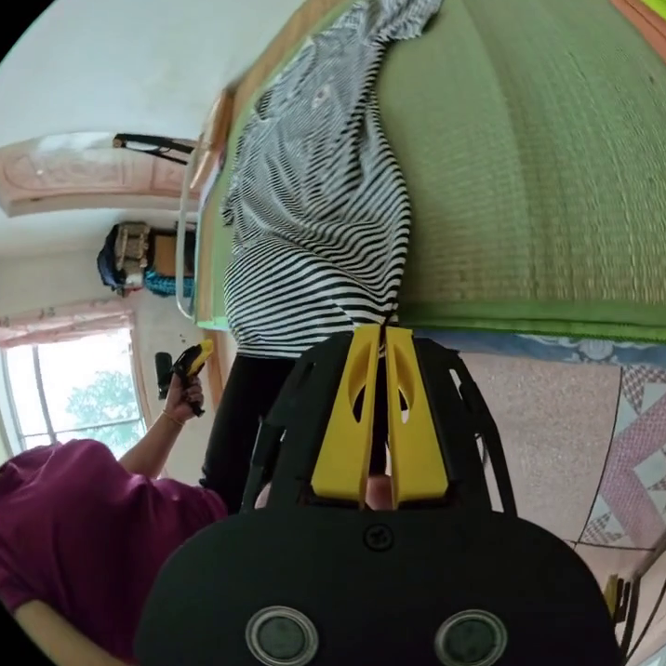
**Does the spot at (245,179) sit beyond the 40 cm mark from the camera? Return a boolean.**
true

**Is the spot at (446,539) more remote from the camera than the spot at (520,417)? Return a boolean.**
false

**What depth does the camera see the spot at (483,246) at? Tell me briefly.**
Around 19.8 cm.

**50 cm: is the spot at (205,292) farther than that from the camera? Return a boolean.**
true

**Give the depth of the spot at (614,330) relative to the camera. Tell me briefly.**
12.0 cm.

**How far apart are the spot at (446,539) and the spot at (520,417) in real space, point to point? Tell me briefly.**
Approximately 91.3 cm.

